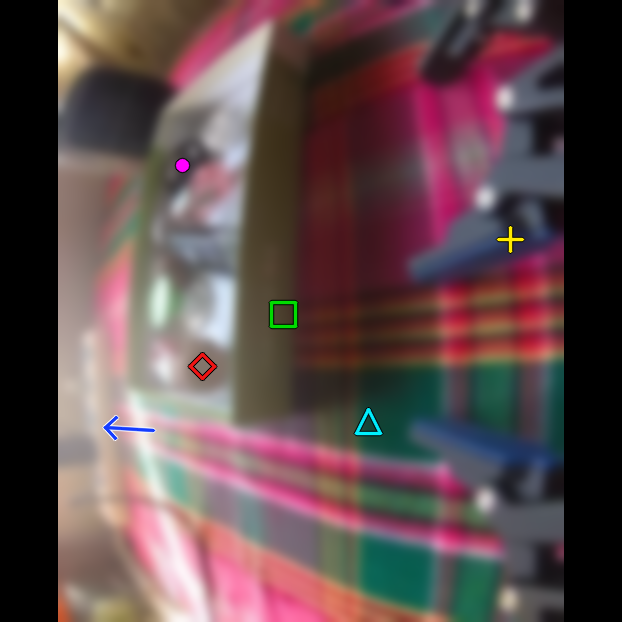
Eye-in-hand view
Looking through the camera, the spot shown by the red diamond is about 0.186 m away.
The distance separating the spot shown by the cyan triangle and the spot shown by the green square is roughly 0.063 m.
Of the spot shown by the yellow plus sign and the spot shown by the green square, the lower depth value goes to the spot shown by the yellow plus sign.
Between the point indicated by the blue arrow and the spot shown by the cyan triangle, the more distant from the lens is the point indicated by the blue arrow.
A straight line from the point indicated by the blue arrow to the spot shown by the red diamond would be 0.288 m long.
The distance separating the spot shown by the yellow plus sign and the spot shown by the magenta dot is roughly 0.241 m.
